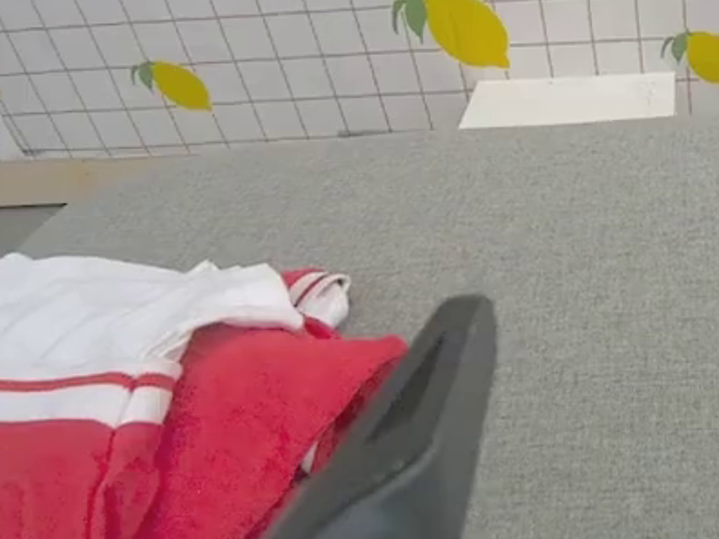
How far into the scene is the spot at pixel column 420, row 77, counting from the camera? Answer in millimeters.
999 mm.
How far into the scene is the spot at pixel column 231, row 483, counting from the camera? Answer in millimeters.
239 mm.
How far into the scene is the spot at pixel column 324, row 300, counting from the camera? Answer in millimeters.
338 mm.
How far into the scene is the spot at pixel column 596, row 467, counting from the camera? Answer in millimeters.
253 mm.
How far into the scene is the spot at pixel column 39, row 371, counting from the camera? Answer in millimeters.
269 mm.
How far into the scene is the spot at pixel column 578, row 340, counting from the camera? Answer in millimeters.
297 mm.
